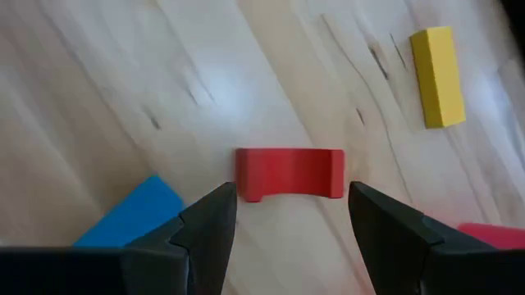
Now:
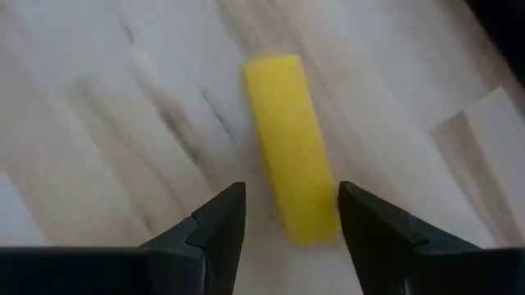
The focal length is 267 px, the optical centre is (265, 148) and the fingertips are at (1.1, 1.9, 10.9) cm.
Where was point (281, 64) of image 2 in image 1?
[441, 30]
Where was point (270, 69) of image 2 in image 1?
[436, 32]
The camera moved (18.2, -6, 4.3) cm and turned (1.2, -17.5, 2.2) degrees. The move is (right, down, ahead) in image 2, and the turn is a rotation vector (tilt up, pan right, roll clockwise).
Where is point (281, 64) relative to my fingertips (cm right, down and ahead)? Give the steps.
Match in image 1: (441, 30)
Lens distortion: small
With the camera's turn undone = (441, 30) rotated by (-1.2, 17.5, -2.2) degrees = (583, -10)
Parallax in x = 583 − 281 = 302 px
Pixels from centre = 583 − 265 = 318 px
Depth = (focal length × move right − pixels from centre × move ahead) ÷ parallax = (267 × 18.2 − 318 × 4.3) ÷ 302 = (4859.4 − 1367.4) ÷ 302 = 3492 ÷ 302 = 11.6 cm
Right of the camera = (x − centre x) × depth ÷ focal length = (281 − 265) × 11.6 ÷ 267 = 0.7 cm
Down from the camera = (y − centre y) × depth ÷ focal length = (64 − 148) × 11.6 ÷ 267 = -3.6 cm
Offset = (right, down, depth) − fingertips = (0.7, -3.6, 11.6) − (1.1, 1.9, 10.9) = (-0.4, -5.5, 0.7) cm
Between the fingers? no
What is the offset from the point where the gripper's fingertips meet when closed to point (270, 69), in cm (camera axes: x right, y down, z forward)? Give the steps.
Match in image 1: (436, 32)
Lens distortion: small
With the camera's turn undone = (436, 32) rotated by (-1.2, 17.5, -2.2) degrees = (575, -6)
Parallax in x = 575 − 270 = 305 px
Pixels from centre = 575 − 265 = 310 px
Depth = (focal length × move right − pixels from centre × move ahead) ÷ parallax = (267 × 18.2 − 310 × 4.3) ÷ 305 = (4859.4 − 1333) ÷ 305 = 3526.4 ÷ 305 = 11.6 cm
Right of the camera = (x − centre x) × depth ÷ focal length = (270 − 265) × 11.6 ÷ 267 = 0.2 cm
Down from the camera = (y − centre y) × depth ÷ focal length = (69 − 148) × 11.6 ÷ 267 = -3.4 cm
Offset = (right, down, depth) − fingertips = (0.2, -3.4, 11.6) − (1.1, 1.9, 10.9) = (-0.9, -5.3, 0.7) cm
Between the fingers? no
